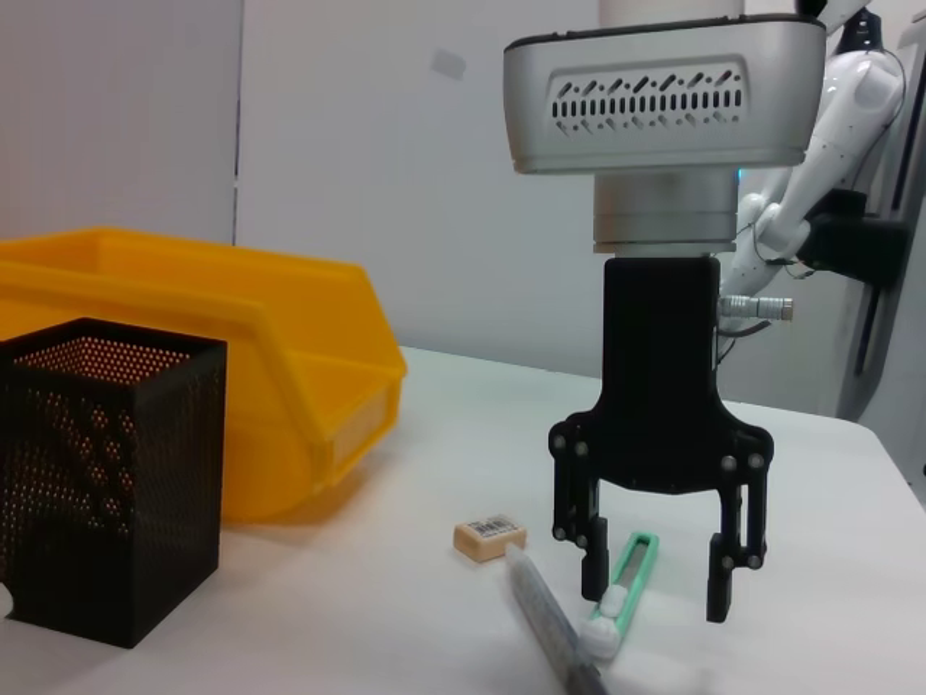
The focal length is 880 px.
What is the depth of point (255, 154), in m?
0.86
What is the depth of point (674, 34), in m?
0.26
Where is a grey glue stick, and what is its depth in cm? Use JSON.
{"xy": [549, 621], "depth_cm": 37.9}
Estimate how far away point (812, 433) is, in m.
0.71
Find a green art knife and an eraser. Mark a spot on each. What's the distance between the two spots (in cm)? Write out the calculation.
Green art knife: at (625, 578), depth: about 43.4 cm
Eraser: at (491, 540), depth: about 44.6 cm
Difference in the image plane: about 6.7 cm
Depth difference = 44.6 - 43.4 = 1.2 cm
Distance = sqrt(difference in the image plane^2 + depth difference^2) = sqrt(6.7^2 + 1.2^2) = 6.8 cm
